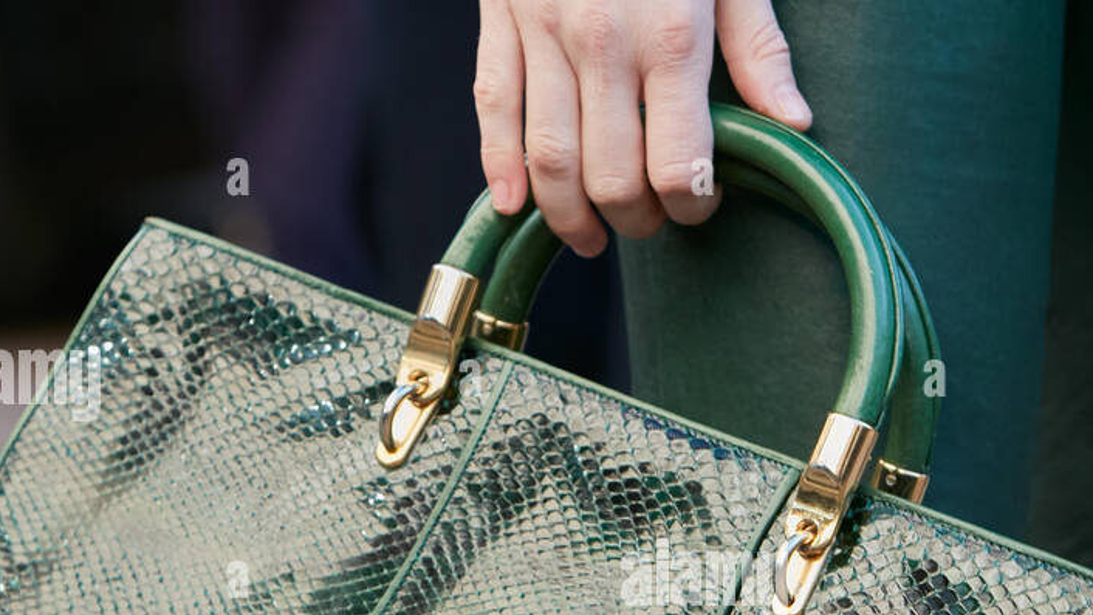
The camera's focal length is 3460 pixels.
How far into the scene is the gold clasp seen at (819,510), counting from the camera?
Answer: It's 1123 mm away.
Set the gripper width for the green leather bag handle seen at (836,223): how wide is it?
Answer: Around 151 mm across.
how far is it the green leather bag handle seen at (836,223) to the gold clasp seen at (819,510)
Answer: About 92 mm.
